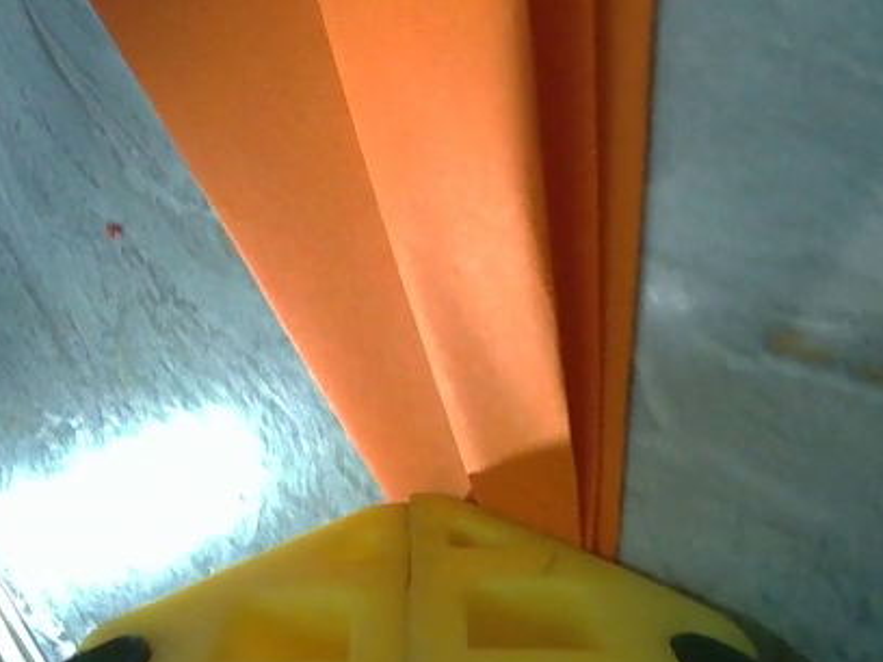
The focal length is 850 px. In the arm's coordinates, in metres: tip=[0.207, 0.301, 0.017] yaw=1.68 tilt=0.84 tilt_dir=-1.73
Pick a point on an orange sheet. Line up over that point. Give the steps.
Orange sheet: pixel (420, 113)
Going straight down, the gripper lands at: (431, 531)
Error right in the image ≈ 0.004 m
Error up in the image ≈ 0.048 m
Image right, in the arm's axes = (cos(yaw), sin(yaw)) = (cos(1.68), sin(1.68)) = (-0.109, 0.994)
Image up, in the arm's axes = (-sin(yaw), cos(yaw)) = (-0.994, -0.109)
Move = error right × image right + error up × image up = 0.004 × (-0.109, 0.994) + 0.048 × (-0.994, -0.109) = (-0.048, -0.001) m
Goal = tip + move = (0.207, 0.301) + (-0.048, -0.001) = (0.159, 0.300) m
Length of the move = √((-0.048)² + (-0.001)²) = 0.048 m
Lined up already (within 0.02 m)? 0.048 ≥ 0.02, so no
